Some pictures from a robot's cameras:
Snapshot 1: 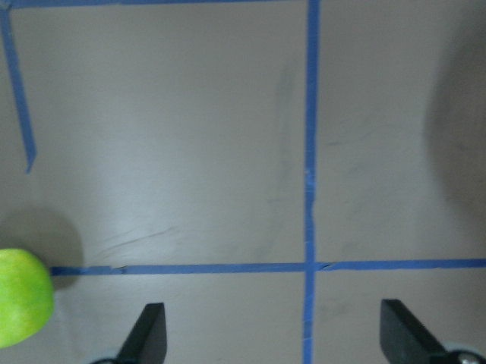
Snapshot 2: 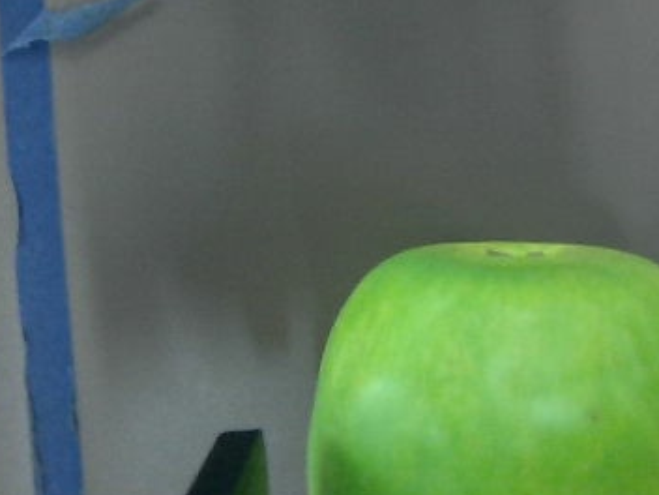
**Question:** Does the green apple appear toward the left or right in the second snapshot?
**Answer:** right

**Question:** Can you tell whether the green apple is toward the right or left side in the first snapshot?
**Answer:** left

